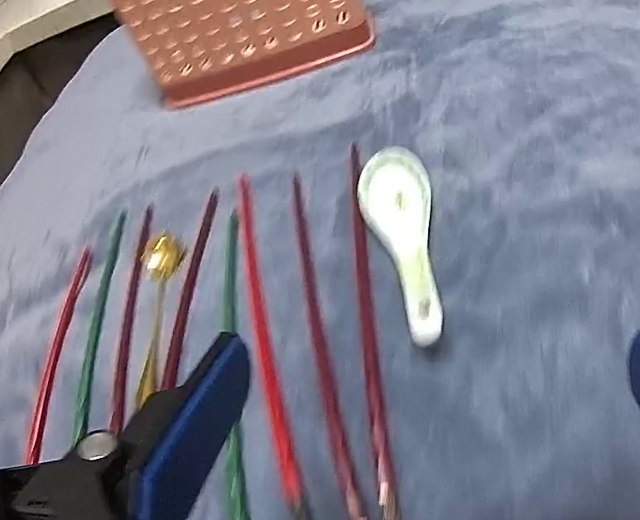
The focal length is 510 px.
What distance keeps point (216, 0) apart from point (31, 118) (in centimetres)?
57.3

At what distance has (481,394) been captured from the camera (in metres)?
0.206

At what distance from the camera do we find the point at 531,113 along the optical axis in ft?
0.901

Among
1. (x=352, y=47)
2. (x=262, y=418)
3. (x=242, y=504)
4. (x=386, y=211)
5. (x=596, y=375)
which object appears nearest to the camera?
(x=596, y=375)

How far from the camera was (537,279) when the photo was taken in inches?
8.79

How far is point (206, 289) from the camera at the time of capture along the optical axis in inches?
11.47

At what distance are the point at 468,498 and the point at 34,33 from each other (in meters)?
0.795

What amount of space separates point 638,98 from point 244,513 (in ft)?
1.033

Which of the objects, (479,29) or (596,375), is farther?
(479,29)

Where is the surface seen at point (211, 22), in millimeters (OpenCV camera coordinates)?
(-89, -171, 350)

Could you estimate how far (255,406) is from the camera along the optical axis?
0.794 ft

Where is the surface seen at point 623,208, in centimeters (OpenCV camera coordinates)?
(15.0, -2.4, 22.3)

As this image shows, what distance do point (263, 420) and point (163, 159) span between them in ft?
0.741

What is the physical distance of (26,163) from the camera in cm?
46.0

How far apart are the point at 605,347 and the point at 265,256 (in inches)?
7.20

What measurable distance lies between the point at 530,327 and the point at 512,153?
0.104 m

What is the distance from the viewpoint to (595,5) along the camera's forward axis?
317 mm

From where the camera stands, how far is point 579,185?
0.783 ft

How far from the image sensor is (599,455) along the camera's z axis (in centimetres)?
17.2

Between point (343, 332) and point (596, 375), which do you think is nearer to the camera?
point (596, 375)

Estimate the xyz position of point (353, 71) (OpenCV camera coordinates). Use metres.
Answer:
(0.021, -0.138, 0.362)

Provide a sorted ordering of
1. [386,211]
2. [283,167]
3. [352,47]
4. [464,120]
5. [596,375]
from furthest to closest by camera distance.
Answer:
[352,47]
[283,167]
[464,120]
[386,211]
[596,375]
